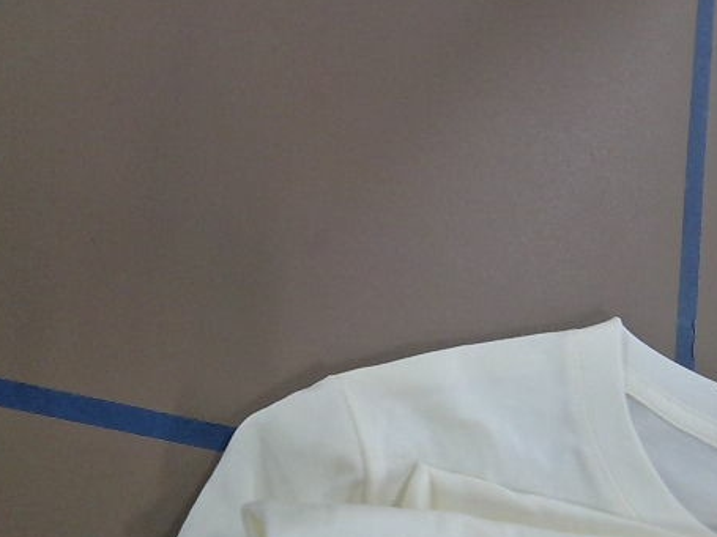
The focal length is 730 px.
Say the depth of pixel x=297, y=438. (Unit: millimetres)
Depth: 281 mm.
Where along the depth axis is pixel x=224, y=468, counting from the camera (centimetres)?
Maybe 27.2 cm.
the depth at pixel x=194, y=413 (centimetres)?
The depth is 28.2 cm.
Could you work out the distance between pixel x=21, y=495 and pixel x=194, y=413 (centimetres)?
Somewhere around 6.7 cm.
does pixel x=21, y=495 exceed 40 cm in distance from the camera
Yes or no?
no
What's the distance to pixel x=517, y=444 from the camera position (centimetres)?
Close to 30.0 cm.
